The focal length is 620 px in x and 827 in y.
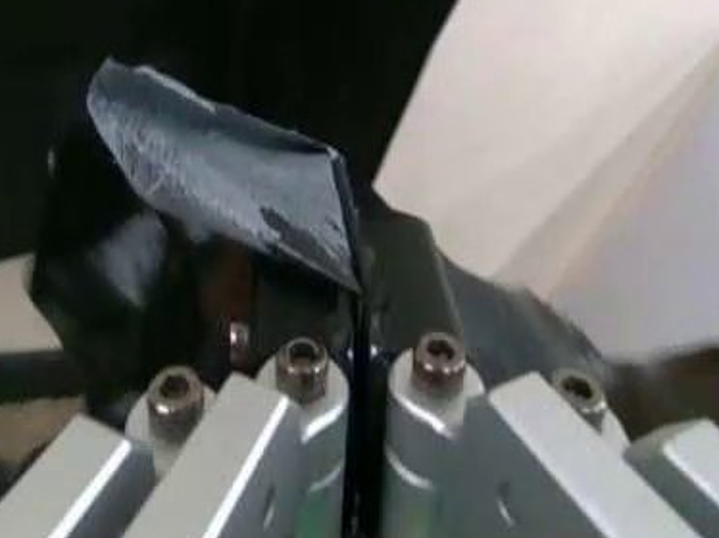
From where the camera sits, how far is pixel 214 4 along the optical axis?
317 mm

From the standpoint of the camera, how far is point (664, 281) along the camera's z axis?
0.74m

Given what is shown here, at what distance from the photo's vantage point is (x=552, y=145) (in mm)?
653

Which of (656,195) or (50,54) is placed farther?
(656,195)

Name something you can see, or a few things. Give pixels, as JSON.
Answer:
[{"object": "garbage bag", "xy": [222, 175]}]

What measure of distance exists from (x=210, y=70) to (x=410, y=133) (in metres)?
0.25

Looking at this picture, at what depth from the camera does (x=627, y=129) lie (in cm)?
69.2

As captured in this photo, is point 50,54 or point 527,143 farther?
point 527,143

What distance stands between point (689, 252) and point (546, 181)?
163mm

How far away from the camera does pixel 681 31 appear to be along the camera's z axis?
24.51 inches

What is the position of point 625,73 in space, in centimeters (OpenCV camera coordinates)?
(25.6, -14.3, 62.9)

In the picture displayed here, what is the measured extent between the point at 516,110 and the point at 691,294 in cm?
27.1

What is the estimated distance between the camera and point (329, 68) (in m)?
0.35

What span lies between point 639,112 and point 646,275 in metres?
0.15

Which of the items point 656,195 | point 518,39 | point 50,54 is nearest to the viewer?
point 50,54

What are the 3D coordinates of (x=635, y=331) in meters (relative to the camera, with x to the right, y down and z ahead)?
(0.315, 0.052, 0.770)

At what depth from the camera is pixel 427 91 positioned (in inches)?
20.87

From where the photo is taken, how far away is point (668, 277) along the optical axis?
0.74m
